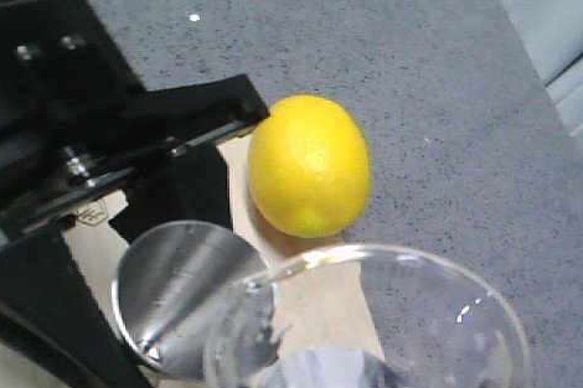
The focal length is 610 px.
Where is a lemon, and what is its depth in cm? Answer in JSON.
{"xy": [309, 166], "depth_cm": 29.4}
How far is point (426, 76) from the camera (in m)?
0.509
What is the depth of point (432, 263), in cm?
10.4
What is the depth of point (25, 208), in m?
0.169
